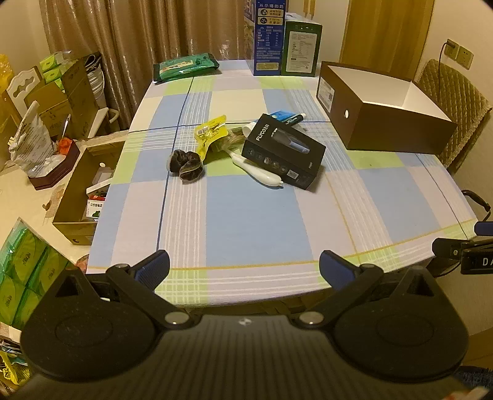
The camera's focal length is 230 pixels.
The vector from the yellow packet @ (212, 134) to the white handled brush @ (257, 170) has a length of 12 centimeters.
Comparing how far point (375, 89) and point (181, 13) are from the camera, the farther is point (181, 13).
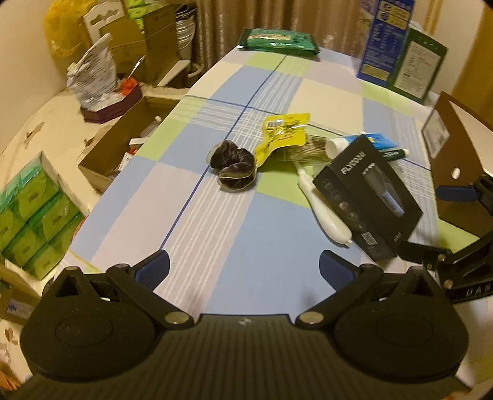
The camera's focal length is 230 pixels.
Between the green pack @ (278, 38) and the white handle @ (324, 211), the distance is 51 centimeters.
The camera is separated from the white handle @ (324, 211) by 25 centimeters.
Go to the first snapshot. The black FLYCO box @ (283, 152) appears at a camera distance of 35 centimeters.
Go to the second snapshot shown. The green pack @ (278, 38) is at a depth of 51 centimeters.
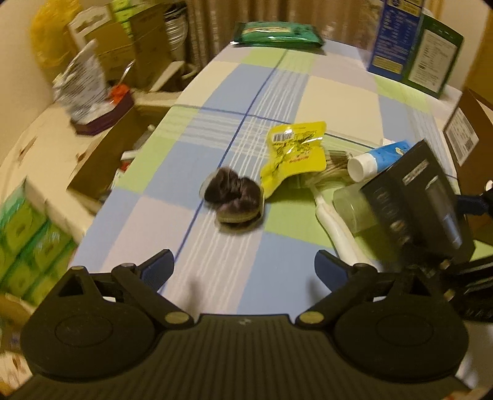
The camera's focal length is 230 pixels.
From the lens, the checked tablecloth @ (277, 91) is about 36 centimeters away.
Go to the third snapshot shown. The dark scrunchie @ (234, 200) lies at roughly 21 centimeters from the camera.
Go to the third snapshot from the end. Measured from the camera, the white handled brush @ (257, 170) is 38 centimeters away.
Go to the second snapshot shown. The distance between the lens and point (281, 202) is 28 centimeters.
